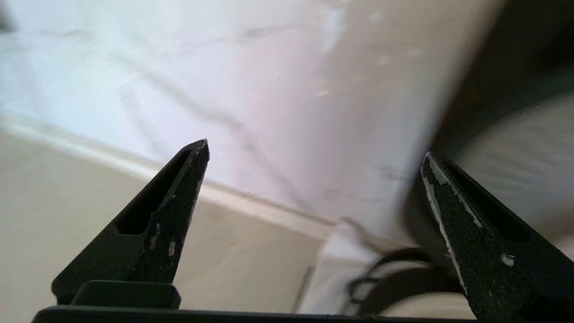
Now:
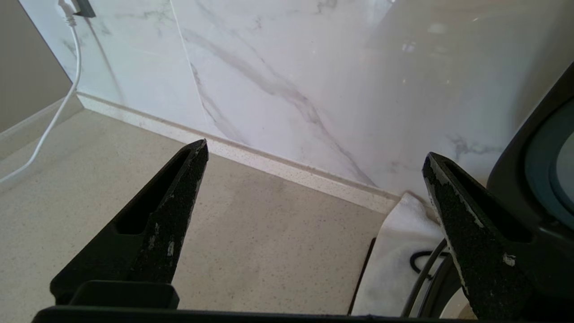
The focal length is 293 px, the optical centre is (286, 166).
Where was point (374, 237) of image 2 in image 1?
[311, 265]
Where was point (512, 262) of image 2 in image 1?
on the gripper
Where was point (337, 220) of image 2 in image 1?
[276, 247]
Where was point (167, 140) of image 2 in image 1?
[99, 166]
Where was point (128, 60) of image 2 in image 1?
[53, 80]
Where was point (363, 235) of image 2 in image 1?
[302, 262]
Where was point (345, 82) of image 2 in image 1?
[277, 110]
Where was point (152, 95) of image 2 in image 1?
[82, 118]
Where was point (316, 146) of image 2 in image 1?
[254, 172]
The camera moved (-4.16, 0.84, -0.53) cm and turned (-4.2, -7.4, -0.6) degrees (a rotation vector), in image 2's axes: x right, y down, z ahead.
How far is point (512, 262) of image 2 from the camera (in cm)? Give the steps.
In image 1: it moves with the camera, so can't triangulate
Depth ≈ 7.5 cm
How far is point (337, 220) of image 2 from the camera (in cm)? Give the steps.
In image 1: (276, 247)
Lens distortion: small
Without the rotation = (276, 247) rotated by (4.2, 7.4, 0.6) degrees = (313, 225)
Parallax in x = 313 − 337 = -24 px
Pixels from centre = 313 − 286 = 27 px
Depth = (focal length × move right − pixels from centre × move ahead) / parallax = (293 × (-4.16) − 27 × (-0.53)) / (-24) = (-1218.88 − (-14.31)) / (-24) = -1204.57 / (-24) = 50.2 cm
